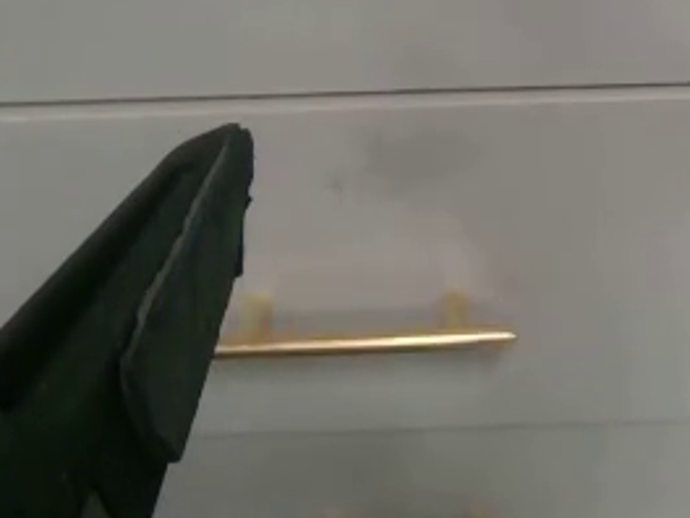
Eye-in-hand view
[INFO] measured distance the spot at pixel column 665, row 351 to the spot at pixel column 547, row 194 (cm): 13.6
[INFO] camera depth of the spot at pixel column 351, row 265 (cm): 41.0
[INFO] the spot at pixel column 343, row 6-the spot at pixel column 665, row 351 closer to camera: spot at pixel column 343, row 6
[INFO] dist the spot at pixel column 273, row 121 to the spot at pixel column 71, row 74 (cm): 7.6
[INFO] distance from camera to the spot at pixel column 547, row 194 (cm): 36.7
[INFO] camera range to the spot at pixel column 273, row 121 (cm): 35.0
